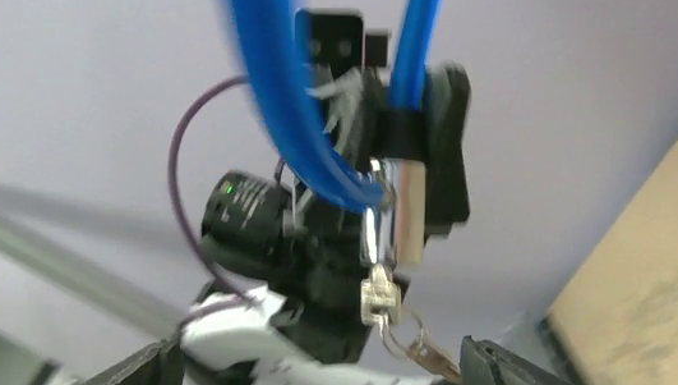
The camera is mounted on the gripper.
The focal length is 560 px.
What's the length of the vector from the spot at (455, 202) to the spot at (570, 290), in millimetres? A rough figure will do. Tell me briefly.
roughly 510 mm
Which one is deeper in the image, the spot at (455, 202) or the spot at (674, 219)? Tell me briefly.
I'd go with the spot at (674, 219).
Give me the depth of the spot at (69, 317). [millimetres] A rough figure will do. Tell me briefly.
Roughly 915 mm.
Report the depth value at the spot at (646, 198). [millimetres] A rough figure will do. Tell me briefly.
633 mm.
